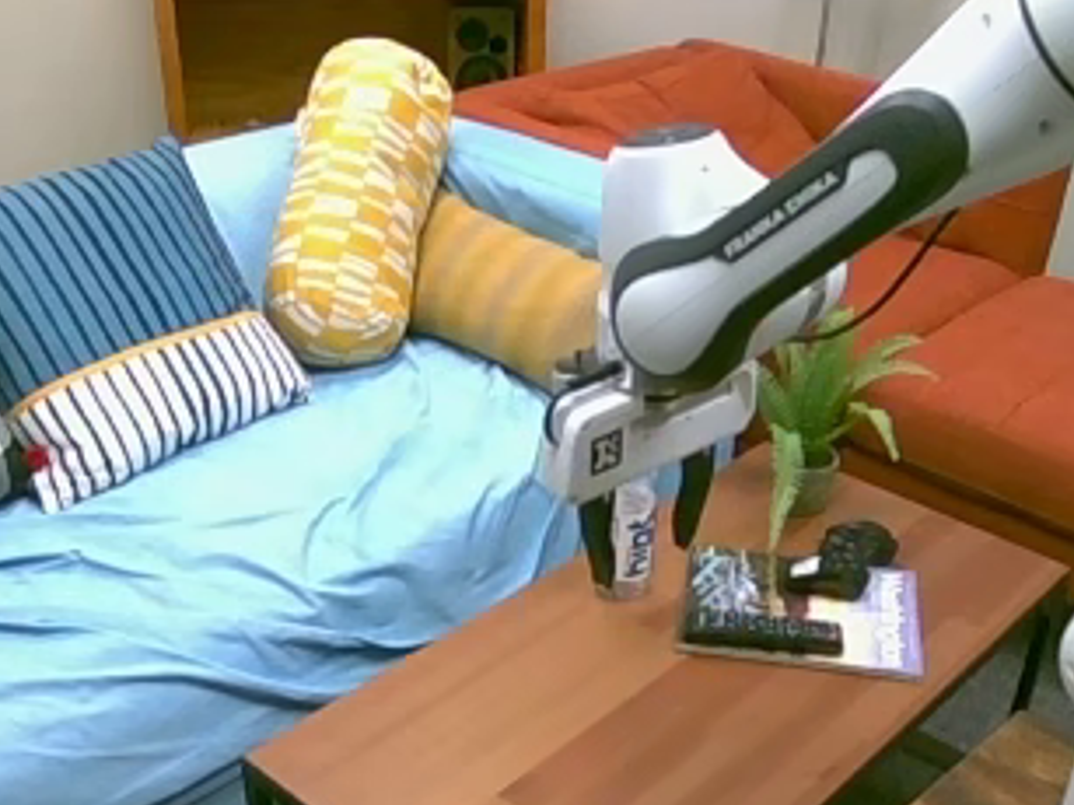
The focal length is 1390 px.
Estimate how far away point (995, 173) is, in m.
0.75
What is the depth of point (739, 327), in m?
0.84
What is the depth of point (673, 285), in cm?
84.4
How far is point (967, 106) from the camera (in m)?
0.73
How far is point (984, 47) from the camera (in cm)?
72.3
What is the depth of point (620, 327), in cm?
88.0
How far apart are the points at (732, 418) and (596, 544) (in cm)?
14.8
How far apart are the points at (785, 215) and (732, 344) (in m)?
0.09
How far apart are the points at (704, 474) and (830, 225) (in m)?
0.36
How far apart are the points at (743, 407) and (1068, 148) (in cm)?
39.5
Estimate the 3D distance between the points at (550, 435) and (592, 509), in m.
0.08
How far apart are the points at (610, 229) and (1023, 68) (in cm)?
31.5
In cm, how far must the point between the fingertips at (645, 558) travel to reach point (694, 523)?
5.0
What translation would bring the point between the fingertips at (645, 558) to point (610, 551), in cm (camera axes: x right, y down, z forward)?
-3.2, -0.4, -5.3
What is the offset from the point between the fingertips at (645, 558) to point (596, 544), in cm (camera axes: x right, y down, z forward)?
-4.3, -1.0, -4.6
